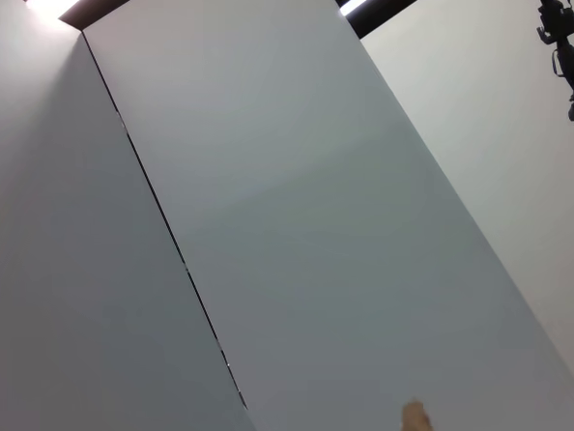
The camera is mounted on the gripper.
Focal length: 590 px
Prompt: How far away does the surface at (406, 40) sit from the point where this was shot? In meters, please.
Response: About 3.482 m.

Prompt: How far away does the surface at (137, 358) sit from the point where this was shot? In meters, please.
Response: About 0.729 m.

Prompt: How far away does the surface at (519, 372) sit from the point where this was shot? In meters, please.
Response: About 0.764 m.

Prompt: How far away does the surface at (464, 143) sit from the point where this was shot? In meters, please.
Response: About 3.189 m.

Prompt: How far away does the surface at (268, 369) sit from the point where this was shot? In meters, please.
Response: About 0.872 m.

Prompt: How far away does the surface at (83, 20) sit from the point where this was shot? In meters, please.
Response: About 3.665 m.

